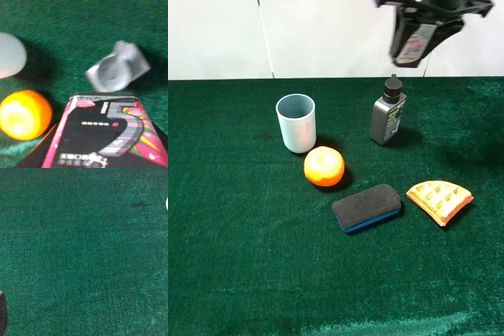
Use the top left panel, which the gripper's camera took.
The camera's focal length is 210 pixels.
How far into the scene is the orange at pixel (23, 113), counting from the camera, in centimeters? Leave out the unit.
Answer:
30.2
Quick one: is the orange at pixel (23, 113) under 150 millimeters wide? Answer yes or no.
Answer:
Yes.
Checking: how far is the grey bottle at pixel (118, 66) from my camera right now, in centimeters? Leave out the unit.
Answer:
23.1
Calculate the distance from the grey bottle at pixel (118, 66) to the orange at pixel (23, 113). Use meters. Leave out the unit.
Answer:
0.157
